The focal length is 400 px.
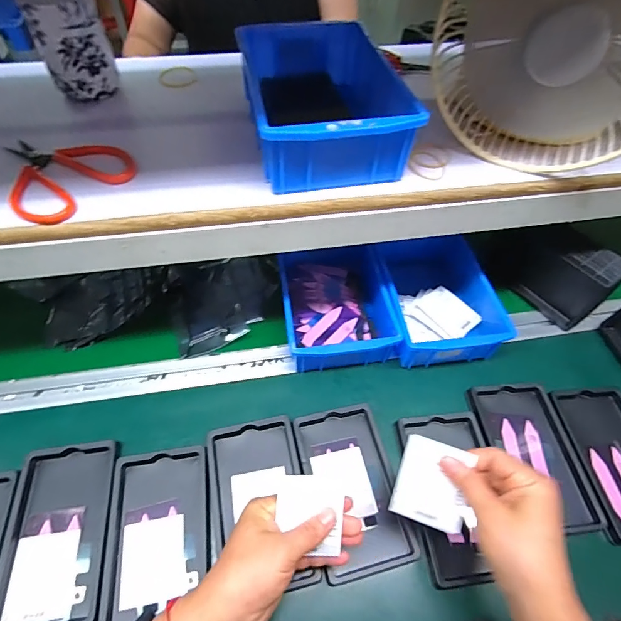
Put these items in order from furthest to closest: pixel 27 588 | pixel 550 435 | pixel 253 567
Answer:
1. pixel 550 435
2. pixel 27 588
3. pixel 253 567

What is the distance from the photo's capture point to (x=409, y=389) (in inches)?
18.97

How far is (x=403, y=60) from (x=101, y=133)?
0.37 metres

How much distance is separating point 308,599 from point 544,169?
44.6 cm

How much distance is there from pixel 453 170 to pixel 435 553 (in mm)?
363

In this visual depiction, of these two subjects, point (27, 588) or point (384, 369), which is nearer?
point (27, 588)

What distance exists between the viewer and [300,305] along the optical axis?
54.1 centimetres

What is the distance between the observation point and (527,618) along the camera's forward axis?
276mm

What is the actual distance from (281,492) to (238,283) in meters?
0.28

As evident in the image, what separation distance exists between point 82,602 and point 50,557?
0.172 ft

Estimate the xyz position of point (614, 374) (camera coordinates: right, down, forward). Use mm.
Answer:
(401, 85, 523)

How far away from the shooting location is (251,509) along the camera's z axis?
0.32 m

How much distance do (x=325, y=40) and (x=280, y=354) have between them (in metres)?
0.36

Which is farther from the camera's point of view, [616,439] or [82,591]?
[616,439]

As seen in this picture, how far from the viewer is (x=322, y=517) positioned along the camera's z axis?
12.79 inches

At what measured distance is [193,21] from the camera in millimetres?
799

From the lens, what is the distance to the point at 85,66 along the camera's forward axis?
1.280 feet

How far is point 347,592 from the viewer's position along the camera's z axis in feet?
1.19

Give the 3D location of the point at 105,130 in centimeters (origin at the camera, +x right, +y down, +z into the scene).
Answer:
(-22.7, -20.0, 43.9)

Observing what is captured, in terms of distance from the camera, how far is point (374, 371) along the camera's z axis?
49.1 cm

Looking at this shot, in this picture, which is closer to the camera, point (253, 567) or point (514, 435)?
point (253, 567)

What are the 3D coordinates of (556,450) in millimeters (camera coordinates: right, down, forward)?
(276, 158, 445)

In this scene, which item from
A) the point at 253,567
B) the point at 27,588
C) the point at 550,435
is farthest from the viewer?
the point at 550,435
